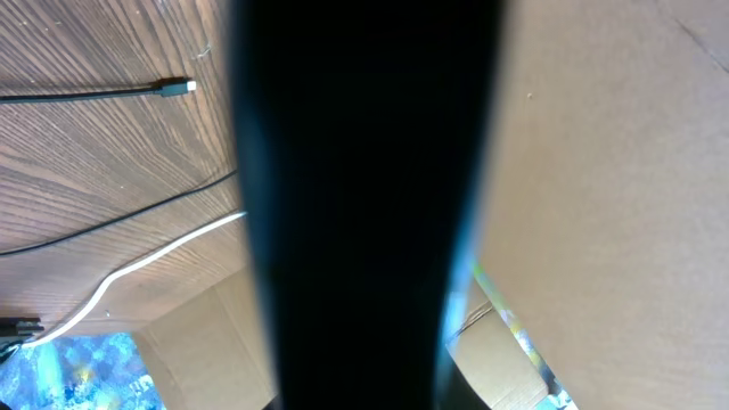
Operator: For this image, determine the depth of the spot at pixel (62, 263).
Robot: Approximately 42.3 cm.
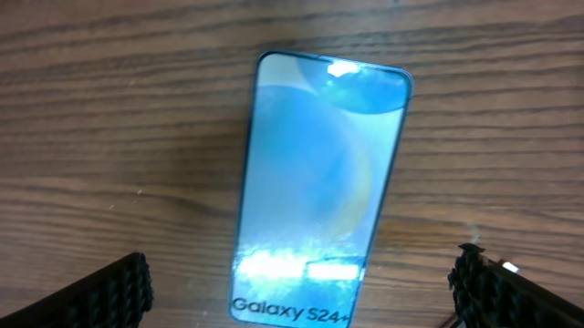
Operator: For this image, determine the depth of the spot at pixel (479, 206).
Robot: Approximately 16.7 cm.
